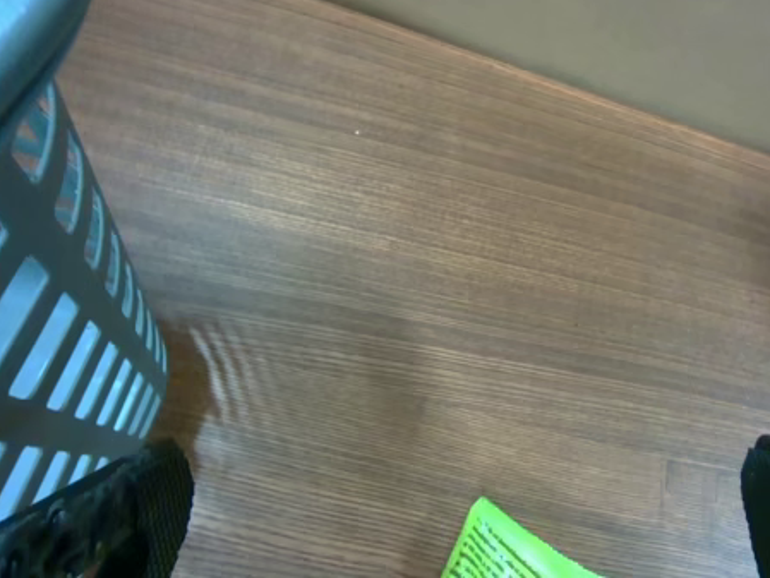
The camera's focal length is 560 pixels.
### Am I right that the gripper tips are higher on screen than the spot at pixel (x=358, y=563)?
yes

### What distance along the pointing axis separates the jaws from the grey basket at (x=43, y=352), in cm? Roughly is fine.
6

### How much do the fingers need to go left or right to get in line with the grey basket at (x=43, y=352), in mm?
117 to the left

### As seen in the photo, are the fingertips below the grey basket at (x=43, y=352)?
yes

